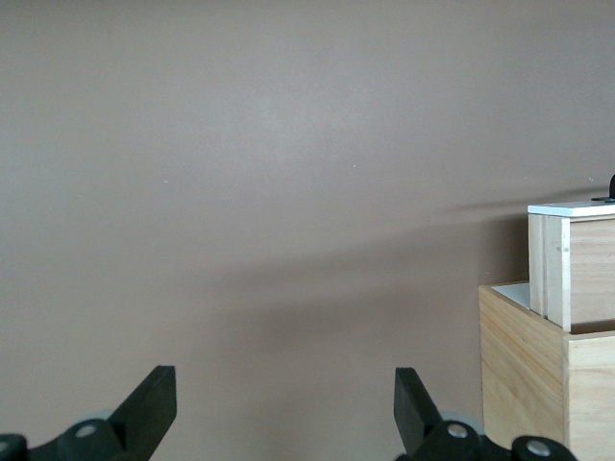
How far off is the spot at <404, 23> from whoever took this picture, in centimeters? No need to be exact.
About 52 cm
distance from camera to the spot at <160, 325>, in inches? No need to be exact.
About 23 in
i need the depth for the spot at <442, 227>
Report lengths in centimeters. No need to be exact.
About 57 cm
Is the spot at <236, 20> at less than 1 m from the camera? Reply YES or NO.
YES
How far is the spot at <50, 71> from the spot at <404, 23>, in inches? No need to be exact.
About 20 in
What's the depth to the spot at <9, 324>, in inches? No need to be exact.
About 23 in
